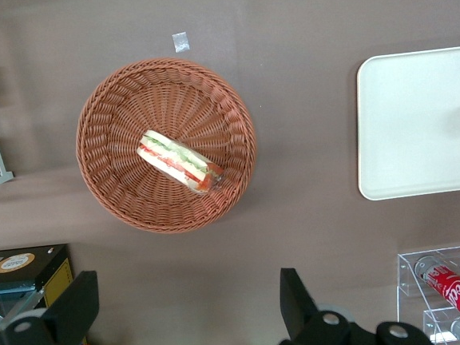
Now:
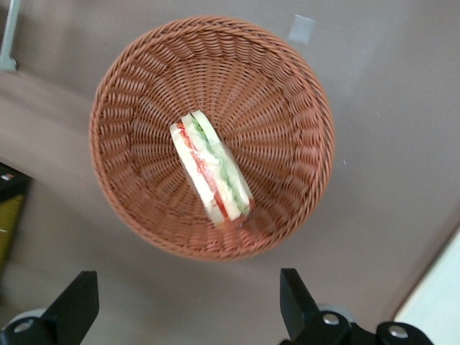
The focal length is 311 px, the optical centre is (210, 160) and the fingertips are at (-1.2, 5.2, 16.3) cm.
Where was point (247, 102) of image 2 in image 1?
[175, 107]
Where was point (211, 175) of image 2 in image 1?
[177, 163]
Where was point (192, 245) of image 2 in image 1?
[197, 218]
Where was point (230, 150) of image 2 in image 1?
[183, 143]
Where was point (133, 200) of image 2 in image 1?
[143, 213]
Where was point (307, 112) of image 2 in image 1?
[214, 90]
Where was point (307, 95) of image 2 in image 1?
[206, 81]
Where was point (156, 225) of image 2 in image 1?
[166, 220]
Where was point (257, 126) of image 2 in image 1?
[191, 117]
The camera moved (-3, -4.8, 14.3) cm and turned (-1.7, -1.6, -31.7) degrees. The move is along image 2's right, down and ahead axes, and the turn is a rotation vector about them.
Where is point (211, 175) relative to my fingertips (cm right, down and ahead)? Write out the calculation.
In image 1: (177, 163)
Lens distortion: small
Without the rotation = (177, 163) rotated by (1.7, 1.6, 31.7) degrees = (191, 139)
Parallax in y = 139 − 175 = -36 px
Pixels from centre = 139 − 160 = -21 px
Depth = (focal length × move down − pixels from centre × move ahead) / parallax = (311 × (-4.8) − (-21) × 14.3) / (-36) = (-1492.8 − (-300.3)) / (-36) = -1192.5 / (-36) = 33.1 cm
Right of the camera = (x − centre x) × depth / focal length = (211 − 210) × 33.1 / 311 = 0.1 cm
Down from the camera = (y − centre y) × depth / focal length = (175 − 160) × 33.1 / 311 = 1.6 cm
Offset = (right, down, depth) − fingertips = (0.1, 1.6, 33.1) − (-1.2, 5.2, 16.3) = (1.3, -3.6, 16.8) cm
Between the fingers? no
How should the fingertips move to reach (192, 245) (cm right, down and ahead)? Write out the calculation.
In image 1: (197, 218)
Lens distortion: small
Without the rotation = (197, 218) rotated by (1.7, 1.6, 31.7) degrees = (179, 196)
Parallax in y = 196 − 245 = -49 px
Pixels from centre = 196 − 160 = 36 px
Depth = (focal length × move down − pixels from centre × move ahead) / parallax = (311 × (-4.8) − 36 × 14.3) / (-49) = (-1492.8 − 514.8) / (-49) = -2007.6 / (-49) = 41.0 cm
Right of the camera = (x − centre x) × depth / focal length = (192 − 210) × 41.0 / 311 = -2.4 cm
Down from the camera = (y − centre y) × depth / focal length = (245 − 160) × 41.0 / 311 = 11.2 cm
Offset = (right, down, depth) − fingertips = (-2.4, 11.2, 41.0) − (-1.2, 5.2, 16.3) = (-1.2, 6.0, 24.7) cm
Between the fingers? no
